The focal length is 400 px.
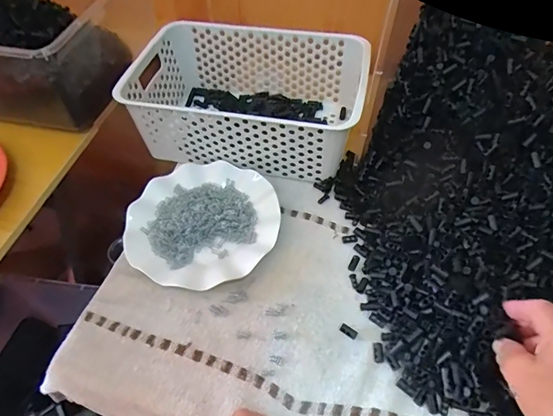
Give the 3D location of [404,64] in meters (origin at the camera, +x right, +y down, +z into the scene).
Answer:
(0.156, -0.175, 0.494)

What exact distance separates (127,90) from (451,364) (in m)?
0.487

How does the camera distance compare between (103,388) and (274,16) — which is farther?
(274,16)

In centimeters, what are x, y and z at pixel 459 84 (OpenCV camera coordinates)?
(22.0, -14.8, 48.6)

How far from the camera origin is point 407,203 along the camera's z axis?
0.484 m

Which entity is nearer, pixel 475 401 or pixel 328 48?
pixel 475 401

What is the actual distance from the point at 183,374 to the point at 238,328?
6.9cm

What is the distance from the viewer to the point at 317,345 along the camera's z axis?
0.416 m

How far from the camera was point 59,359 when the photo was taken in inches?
16.26

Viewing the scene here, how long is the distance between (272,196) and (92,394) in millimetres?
288

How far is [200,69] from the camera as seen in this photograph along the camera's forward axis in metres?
0.663

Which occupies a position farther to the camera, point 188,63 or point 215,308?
point 188,63

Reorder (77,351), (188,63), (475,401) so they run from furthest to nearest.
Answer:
(188,63), (77,351), (475,401)

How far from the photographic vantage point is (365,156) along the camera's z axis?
0.517m

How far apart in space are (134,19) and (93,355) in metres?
0.555

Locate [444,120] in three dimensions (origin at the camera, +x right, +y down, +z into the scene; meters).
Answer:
(0.201, -0.104, 0.483)

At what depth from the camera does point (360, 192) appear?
0.511 metres

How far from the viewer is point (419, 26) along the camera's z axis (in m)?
0.496

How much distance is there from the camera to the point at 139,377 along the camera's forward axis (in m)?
0.401

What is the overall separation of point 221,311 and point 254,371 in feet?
0.240

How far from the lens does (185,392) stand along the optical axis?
1.280 ft

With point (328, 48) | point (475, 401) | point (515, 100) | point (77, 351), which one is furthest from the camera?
point (328, 48)

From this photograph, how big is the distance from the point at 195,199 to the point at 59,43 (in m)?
0.232
